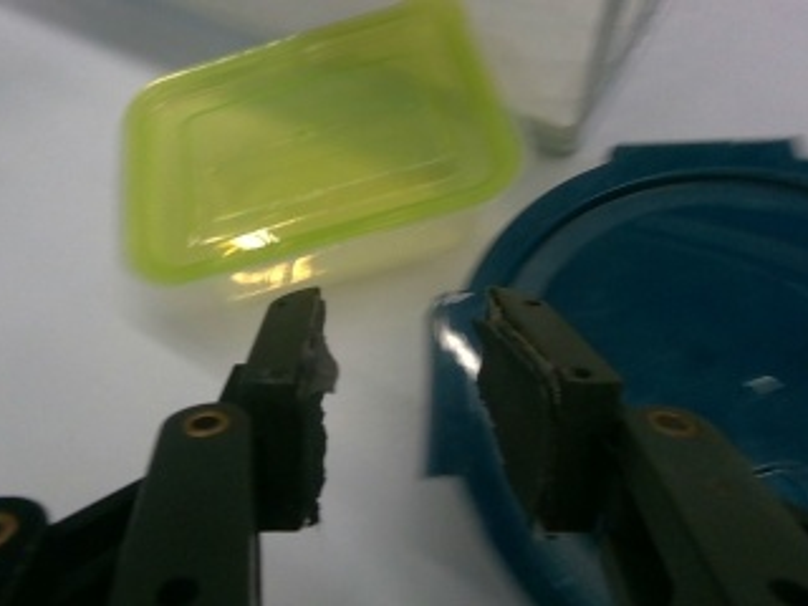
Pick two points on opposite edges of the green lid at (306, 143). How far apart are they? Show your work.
Physical size ≈ 15.0 cm
Edges: (127, 198), (492, 87)
Size in the image = √((492 − 127)² + (198 − 87)²) = 382 px
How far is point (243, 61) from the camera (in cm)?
24.2
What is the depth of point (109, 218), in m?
0.285
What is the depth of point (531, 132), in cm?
25.3
